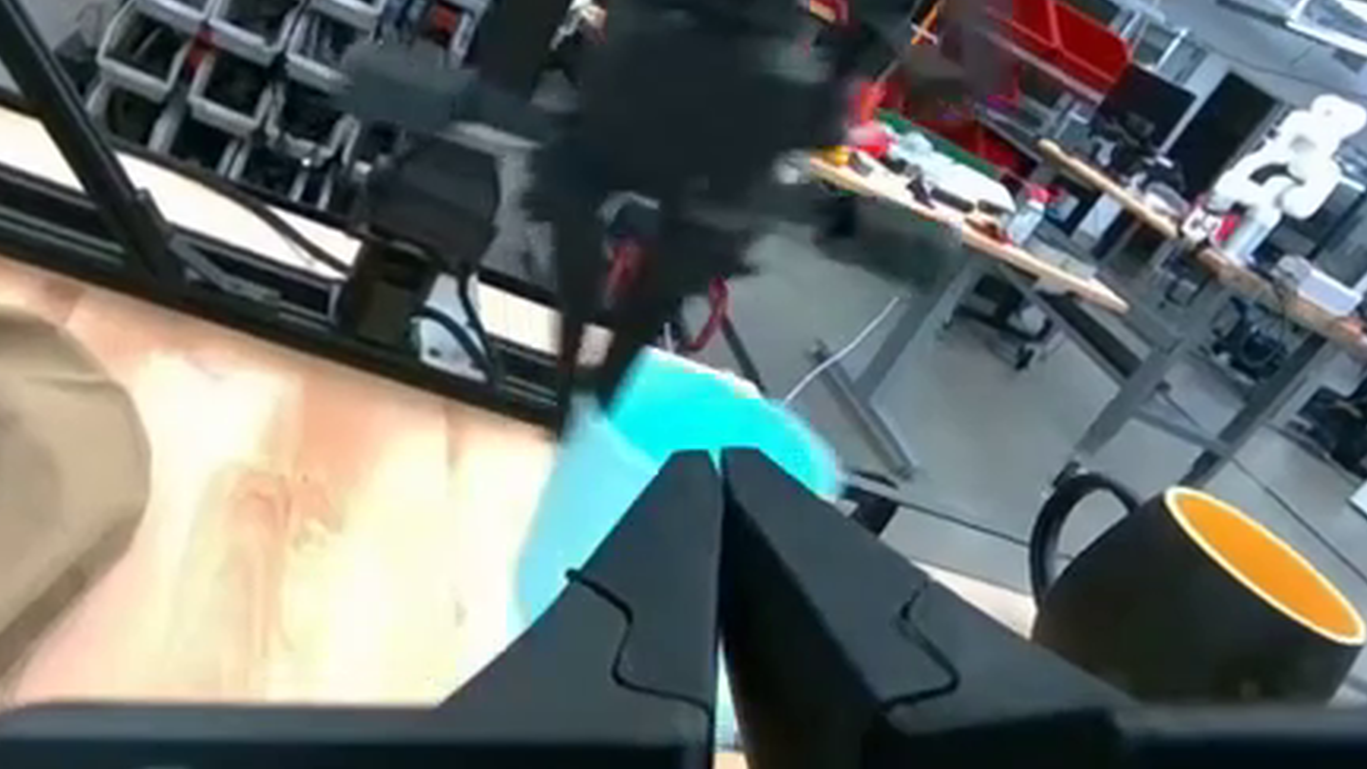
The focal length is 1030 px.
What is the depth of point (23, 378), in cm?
49.0
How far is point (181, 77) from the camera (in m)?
2.085
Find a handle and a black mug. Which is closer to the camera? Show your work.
Handle: pixel (1083, 482), depth ≈ 49.1 cm
Black mug: pixel (1188, 609), depth ≈ 39.5 cm
Compare the depths: 39.5 < 49.1
Closer to the camera: black mug
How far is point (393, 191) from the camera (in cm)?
62.1
